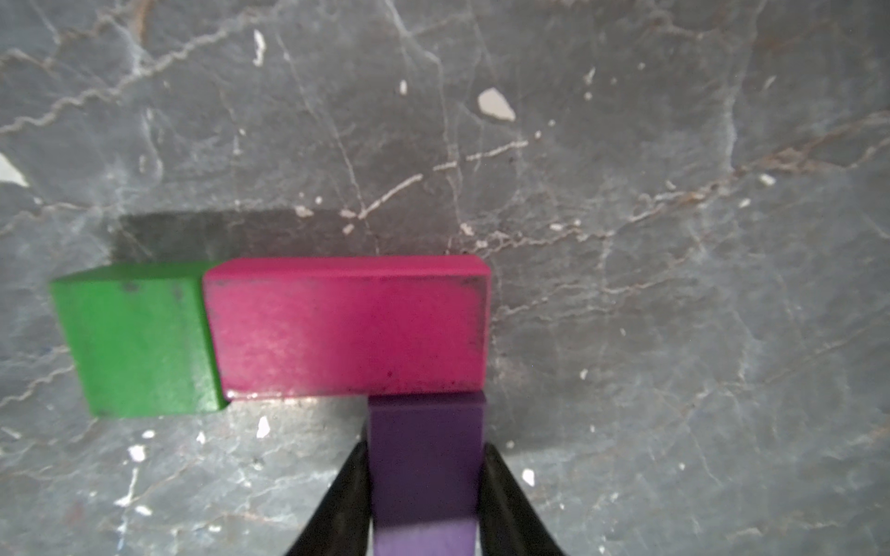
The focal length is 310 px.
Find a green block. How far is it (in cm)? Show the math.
Location: (131, 309)
Opposite edges: (68, 345), (210, 335)
Size in the image = sqrt((210 - 68)^2 + (345 - 335)^2) = 142 px
Real size ≈ 2.9 cm
Depth = focal length * real size / size in the image = 310 * 2.9 / 142 = 6.3 cm
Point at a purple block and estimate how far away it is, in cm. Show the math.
Location: (424, 429)
Opposite edges: (369, 464), (482, 459)
Size in the image = sqrt((482 - 369)^2 + (464 - 459)^2) = 113 px
Real size ≈ 2.9 cm
Depth = focal length * real size / size in the image = 310 * 2.9 / 113 = 8.0 cm
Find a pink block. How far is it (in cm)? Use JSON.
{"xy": [375, 325], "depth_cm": 6.8}
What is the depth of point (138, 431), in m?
0.09
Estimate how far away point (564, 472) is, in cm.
10.4
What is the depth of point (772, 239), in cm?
8.6
